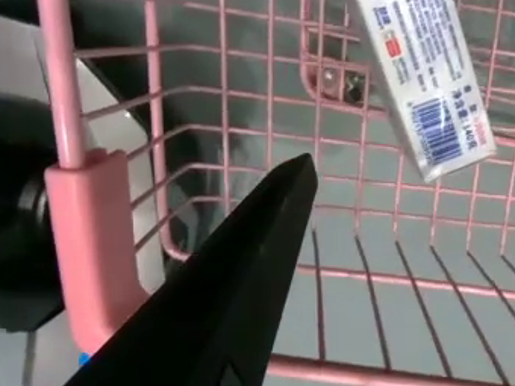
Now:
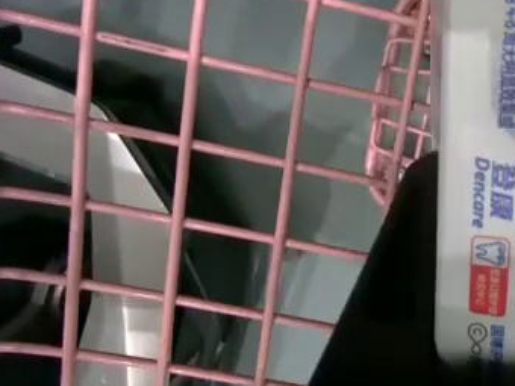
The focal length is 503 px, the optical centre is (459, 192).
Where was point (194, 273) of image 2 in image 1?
[168, 174]
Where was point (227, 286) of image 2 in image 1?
[193, 188]
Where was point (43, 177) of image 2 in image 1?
[12, 102]
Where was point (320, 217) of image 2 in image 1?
[262, 122]
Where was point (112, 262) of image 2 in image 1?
hidden
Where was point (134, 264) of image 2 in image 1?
hidden
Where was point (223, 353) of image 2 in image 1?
[200, 244]
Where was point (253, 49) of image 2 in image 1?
out of view
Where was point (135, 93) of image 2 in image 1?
hidden
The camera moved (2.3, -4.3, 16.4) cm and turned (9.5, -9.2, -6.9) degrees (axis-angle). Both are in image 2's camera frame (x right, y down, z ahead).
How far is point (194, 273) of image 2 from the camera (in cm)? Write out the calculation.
Match in image 1: (168, 174)
Lens distortion: small
Corrected for the turn = (168, 174) rotated by (-9.5, 9.2, 6.9) degrees = (266, 228)
Disparity in x = 266 - 194 = 72 px
Pixels from centre = 266 - 459 = -193 px
Depth = (focal length * move right - pixels from centre * move ahead) / disparity = (503 * 2.3 - (-193) * 16.4) / 72 = (1156.9 - (-3165.2)) / 72 = 4322.1 / 72 = 60.0 cm
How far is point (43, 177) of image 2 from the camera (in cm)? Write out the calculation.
Match in image 1: (12, 102)
Lens distortion: small
Corrected for the turn = (12, 102) rotated by (-9.5, 9.2, 6.9) degrees = (154, 150)
Disparity in x = 154 - 43 = 111 px
Pixels from centre = 154 - 459 = -305 px
Depth = (focal length * move right - pixels from centre * move ahead) / disparity = (503 * 2.3 - (-305) * 16.4) / 111 = (1156.9 - (-5002)) / 111 = 6158.9 / 111 = 55.5 cm
